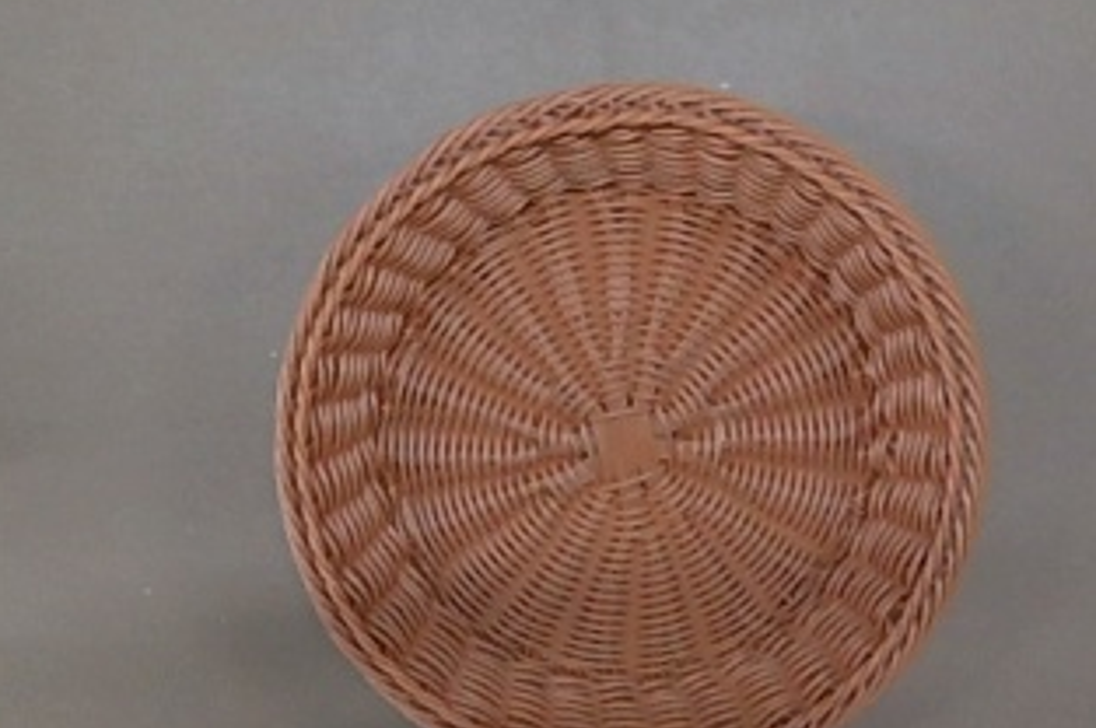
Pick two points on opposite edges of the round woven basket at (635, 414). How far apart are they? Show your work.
True size ~ 29.0 cm
Edges: (278, 437), (985, 437)
Size in pixels = 985 - 278 = 707 px
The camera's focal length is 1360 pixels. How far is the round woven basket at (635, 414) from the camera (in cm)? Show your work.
Depth = focal length * true size / size in pixels = 1360 * 29.0 / 707 = 55.8 cm
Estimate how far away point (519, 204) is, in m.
0.572
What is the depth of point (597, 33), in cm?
57.8
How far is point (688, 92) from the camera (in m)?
0.526
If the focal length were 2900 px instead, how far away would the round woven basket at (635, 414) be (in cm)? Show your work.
Depth = focal length * true size / size in pixels = 2900 * 29.0 / 707 = 119.0 cm
